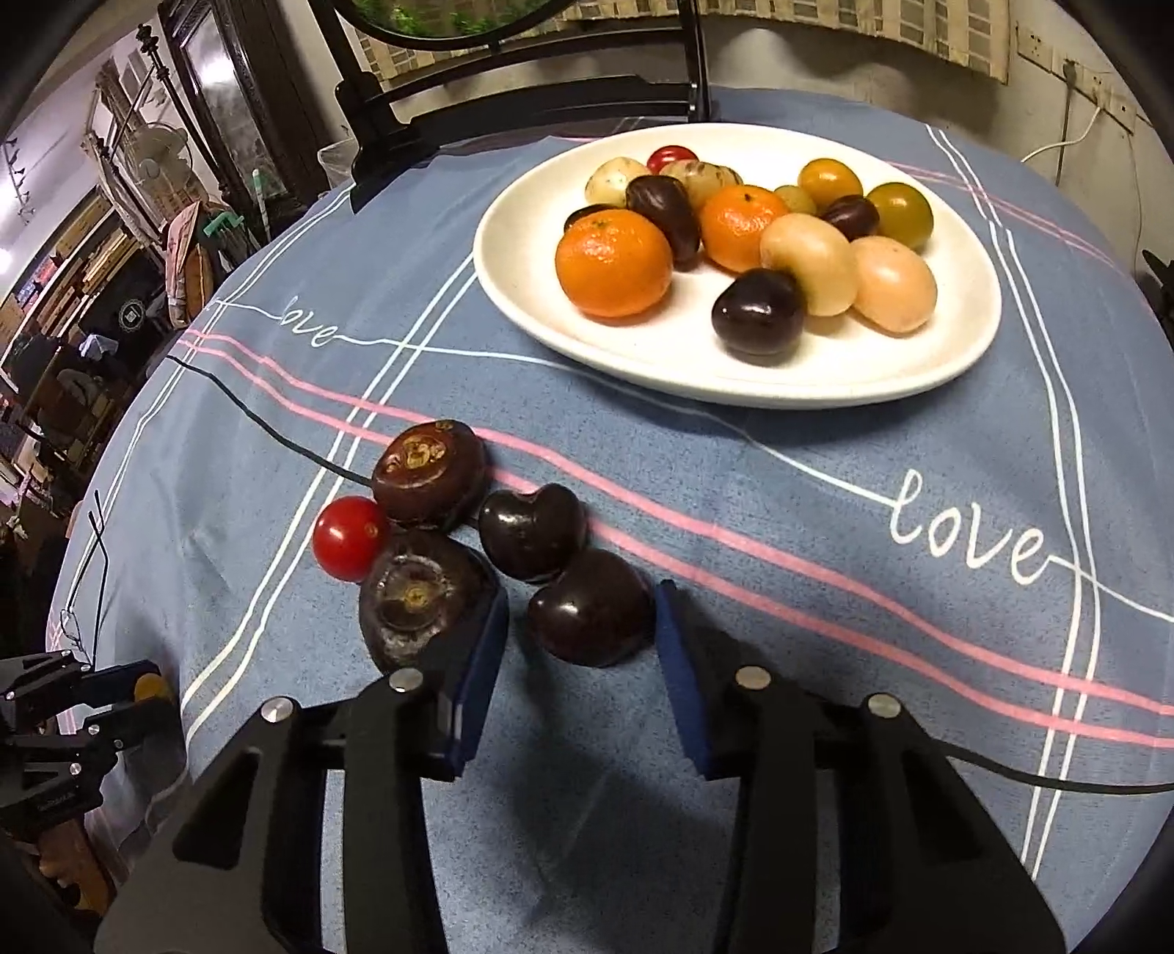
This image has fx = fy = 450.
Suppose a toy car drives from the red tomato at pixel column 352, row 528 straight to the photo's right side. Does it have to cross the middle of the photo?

yes

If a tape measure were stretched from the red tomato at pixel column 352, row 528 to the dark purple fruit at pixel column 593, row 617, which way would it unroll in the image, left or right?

right

